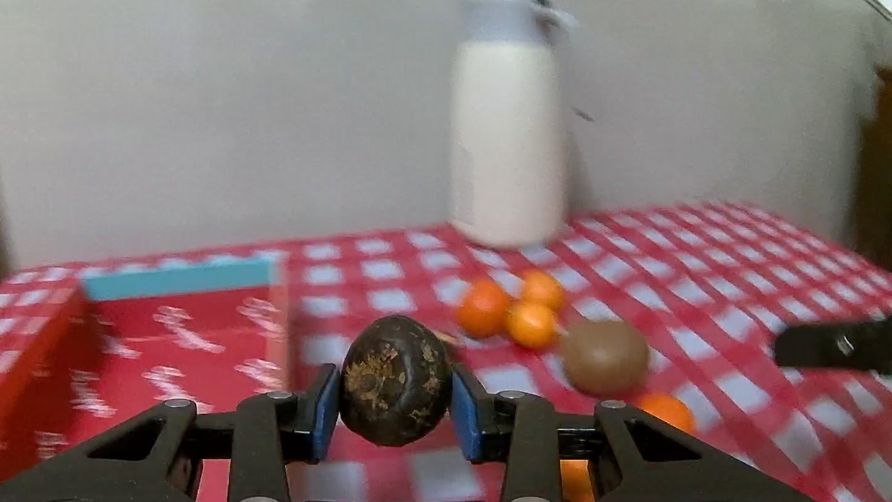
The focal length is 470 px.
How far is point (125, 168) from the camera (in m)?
0.508
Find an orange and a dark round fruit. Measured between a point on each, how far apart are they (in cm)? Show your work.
Orange: pixel (483, 309), depth ≈ 31.5 cm
Dark round fruit: pixel (396, 367), depth ≈ 12.6 cm
Difference across the image ≈ 6.0 cm
Depth difference = 31.5 - 12.6 = 18.9 cm
Straight-line distance = √(difference across the image² + depth difference²) = √(6.0² + 18.9²) = 19.8 cm
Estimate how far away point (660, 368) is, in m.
0.274
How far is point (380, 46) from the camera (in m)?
0.506
